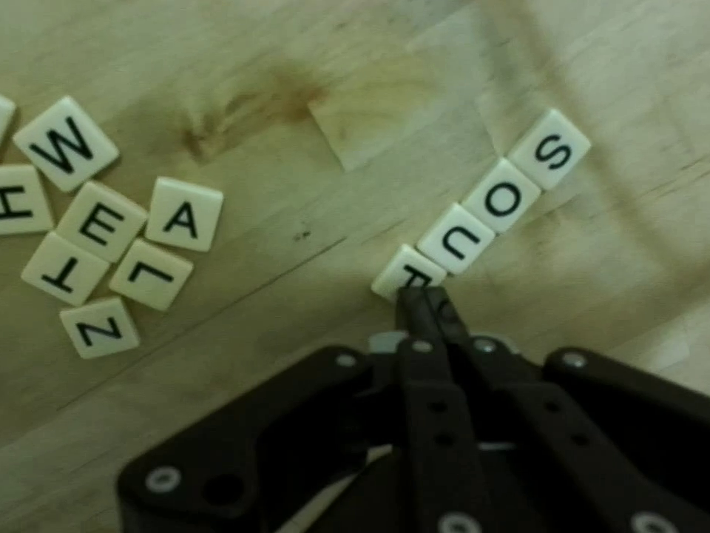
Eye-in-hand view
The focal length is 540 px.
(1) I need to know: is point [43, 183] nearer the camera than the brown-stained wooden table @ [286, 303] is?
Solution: yes
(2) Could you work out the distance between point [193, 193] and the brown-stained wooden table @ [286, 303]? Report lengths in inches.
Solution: 1.9 inches
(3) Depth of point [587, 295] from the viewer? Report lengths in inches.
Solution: Somewhere near 7.8 inches.
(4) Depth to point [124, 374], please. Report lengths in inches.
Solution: Around 7.0 inches.
